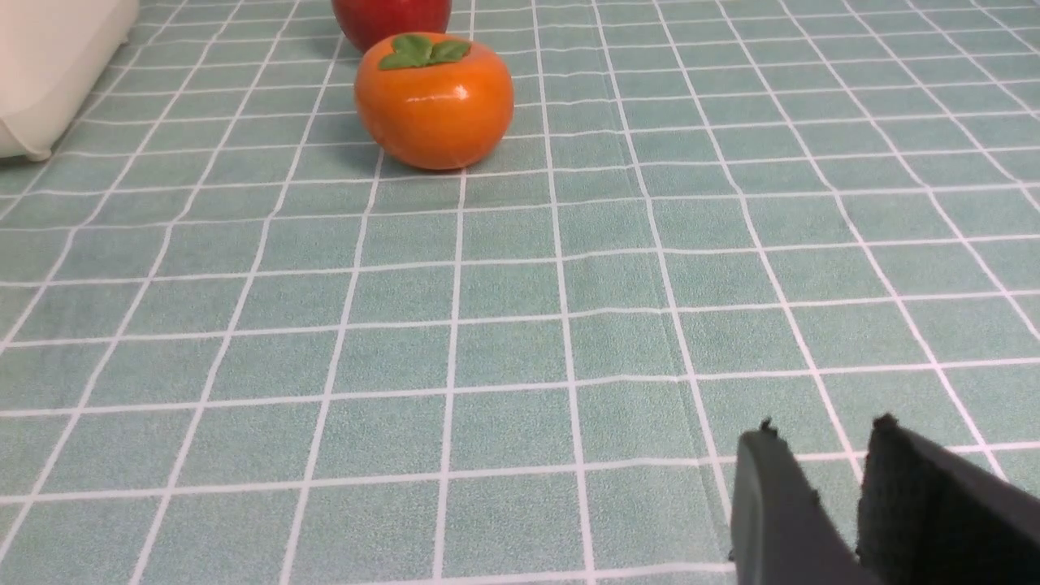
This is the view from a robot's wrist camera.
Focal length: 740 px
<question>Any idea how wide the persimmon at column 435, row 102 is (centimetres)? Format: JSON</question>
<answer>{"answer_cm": 8.9}</answer>
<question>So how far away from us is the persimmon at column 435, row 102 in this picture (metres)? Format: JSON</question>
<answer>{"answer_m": 0.395}</answer>
